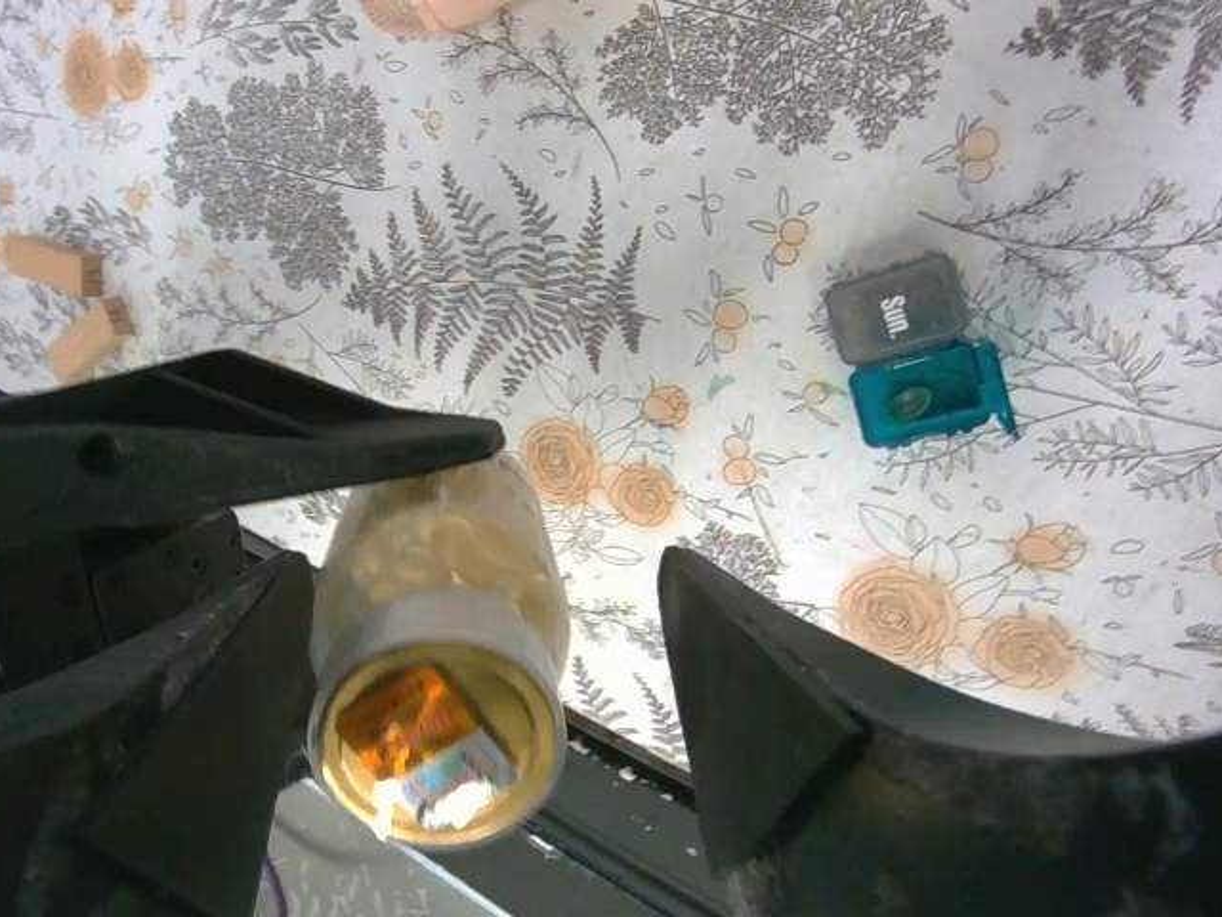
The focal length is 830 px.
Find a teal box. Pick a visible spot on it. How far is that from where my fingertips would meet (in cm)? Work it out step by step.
Where the fingertips would meet: pixel (484, 569), depth ~ 14.9 cm
Teal box: pixel (923, 365), depth ~ 26.5 cm
Ahead = object depth - fingertip depth = 26.5 - 14.9 = 11.6 cm
Right of the fingertips ~ 14.1 cm
Down from the fingertips ~ -5.1 cm
Total distance = sqrt(ahead**2 + right**2 + down**2) = sqrt(11.6**2 + 14.1**2 + (-5.1)**2) = 19.0 cm
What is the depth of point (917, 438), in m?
0.276
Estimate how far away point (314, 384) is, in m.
0.197
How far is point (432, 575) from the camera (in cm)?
14.0
